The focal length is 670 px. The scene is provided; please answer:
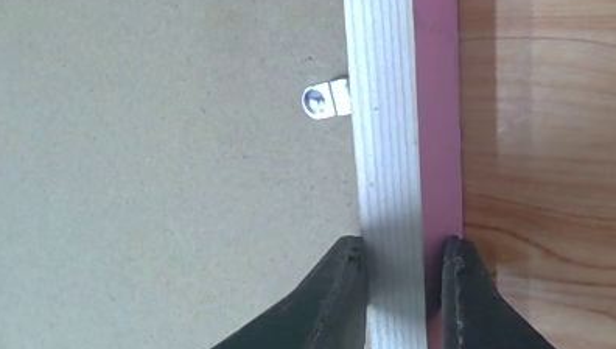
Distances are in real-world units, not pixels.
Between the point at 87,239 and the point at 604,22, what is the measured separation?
0.174 m

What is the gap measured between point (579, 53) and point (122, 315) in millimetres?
169

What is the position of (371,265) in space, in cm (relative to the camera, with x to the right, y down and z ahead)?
(1.4, 2.0, 14.4)

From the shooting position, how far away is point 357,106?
0.140 metres

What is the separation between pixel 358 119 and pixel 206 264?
0.081m

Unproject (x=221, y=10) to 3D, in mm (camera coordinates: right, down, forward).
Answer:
(-20, -40, 171)

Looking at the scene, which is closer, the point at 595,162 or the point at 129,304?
the point at 595,162

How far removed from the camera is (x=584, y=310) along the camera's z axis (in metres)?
0.138

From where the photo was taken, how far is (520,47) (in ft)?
0.430

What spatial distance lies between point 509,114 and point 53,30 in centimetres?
14.0

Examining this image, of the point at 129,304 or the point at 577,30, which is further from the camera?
the point at 129,304

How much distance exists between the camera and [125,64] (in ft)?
0.642

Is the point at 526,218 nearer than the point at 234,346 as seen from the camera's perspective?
No

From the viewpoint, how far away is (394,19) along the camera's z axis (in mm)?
131

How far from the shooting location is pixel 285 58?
0.163 m

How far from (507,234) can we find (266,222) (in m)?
0.066

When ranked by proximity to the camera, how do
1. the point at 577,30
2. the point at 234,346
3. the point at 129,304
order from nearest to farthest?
the point at 234,346 < the point at 577,30 < the point at 129,304

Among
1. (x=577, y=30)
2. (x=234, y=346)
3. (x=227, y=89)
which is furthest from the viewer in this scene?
(x=227, y=89)

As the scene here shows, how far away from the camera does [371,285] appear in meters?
0.147

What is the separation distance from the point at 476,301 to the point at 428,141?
0.044m

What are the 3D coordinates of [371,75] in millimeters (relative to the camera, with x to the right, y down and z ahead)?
(13, -20, 136)

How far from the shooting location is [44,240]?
244mm

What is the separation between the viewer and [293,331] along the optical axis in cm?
9.4
